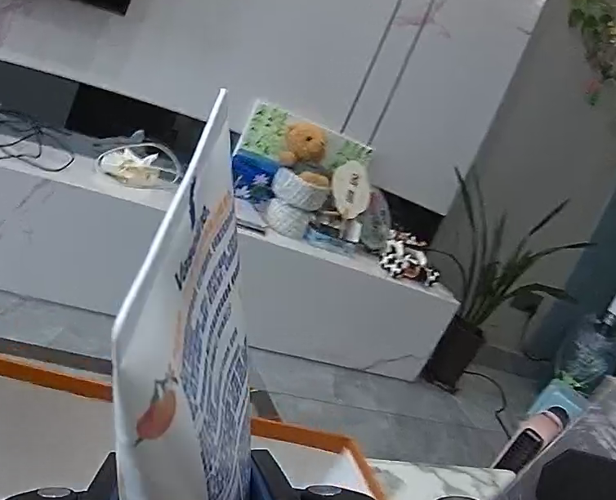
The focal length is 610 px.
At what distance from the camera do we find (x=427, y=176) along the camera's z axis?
1934 mm

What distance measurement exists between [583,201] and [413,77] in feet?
3.193

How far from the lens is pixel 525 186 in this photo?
211.8 cm

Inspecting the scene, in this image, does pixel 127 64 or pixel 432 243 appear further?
pixel 432 243

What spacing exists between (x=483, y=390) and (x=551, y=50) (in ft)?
4.076

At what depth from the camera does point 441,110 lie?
6.071 feet

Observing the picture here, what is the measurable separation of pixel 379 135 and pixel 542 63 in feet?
2.262

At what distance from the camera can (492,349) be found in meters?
2.439

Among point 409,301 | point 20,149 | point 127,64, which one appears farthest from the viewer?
point 409,301

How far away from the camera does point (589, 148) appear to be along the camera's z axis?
7.101ft

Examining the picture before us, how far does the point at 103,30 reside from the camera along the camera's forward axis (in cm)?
139.1

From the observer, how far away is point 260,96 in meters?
1.623

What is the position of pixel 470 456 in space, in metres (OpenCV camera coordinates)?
(0.490, 0.577, 1.660)

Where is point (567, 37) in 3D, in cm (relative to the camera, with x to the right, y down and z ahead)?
(93.4, -75.3, 192.8)

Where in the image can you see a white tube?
(190, 397)

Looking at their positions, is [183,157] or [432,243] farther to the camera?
[432,243]

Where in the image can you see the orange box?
[100,391]

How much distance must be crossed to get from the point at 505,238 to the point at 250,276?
39.47 inches

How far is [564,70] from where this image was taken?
6.496 feet
